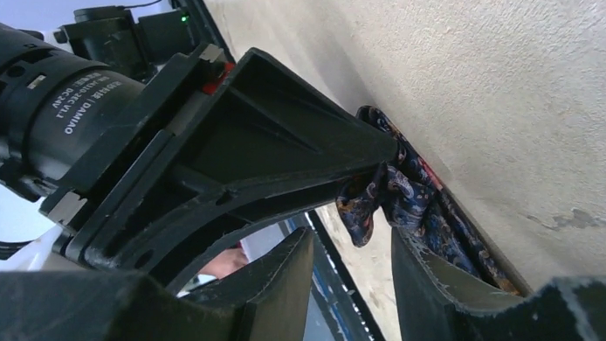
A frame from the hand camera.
Would a 1.5 cm advance of the TCP along its approach vector fall short of the fabric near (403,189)?
Answer: yes
lateral delta fingertips to the fabric
[cm] Tell me briefly.
Answer: Close to 2.5 cm to the right.
